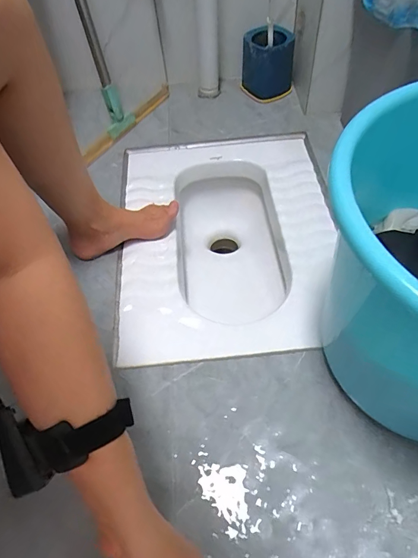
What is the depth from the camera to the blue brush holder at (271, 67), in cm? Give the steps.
Opposite edges: (267, 26), (267, 100)
Actual size parallel to the image plane ≈ 18.5 cm
Size in pixels = 100 - 26 = 74 px
Focal length ≈ 390 px
Depth = focal length * actual size / size in pixels = 390 * 18.5 / 74 = 97.5 cm
